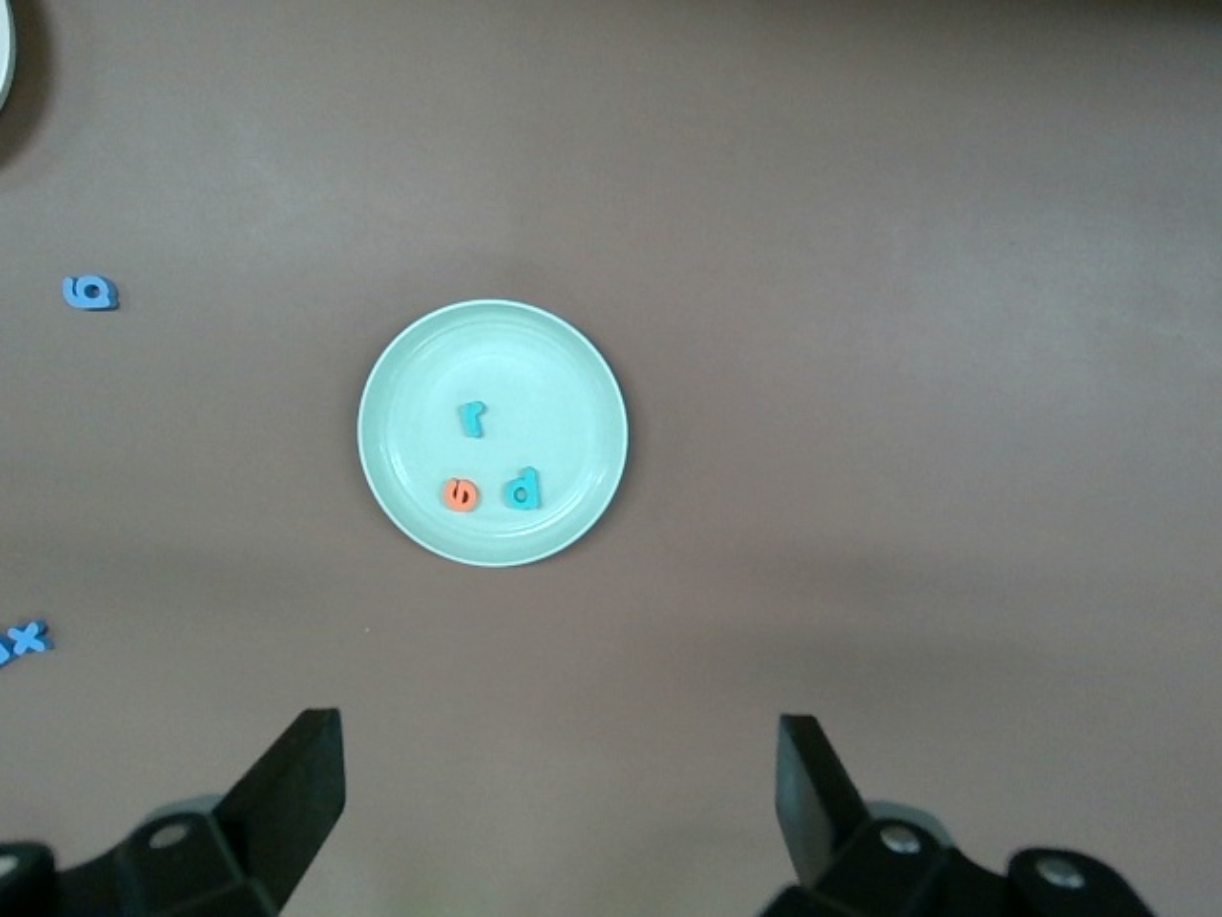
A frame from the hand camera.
Teleop here, how wide is the green plate at <547, 375> so I can set the jaws, in centimetres? Digits only.
=> 20.1
Report the depth value at the green plate at <547, 375>. Measure in centimetres. Digits only.
=> 55.9
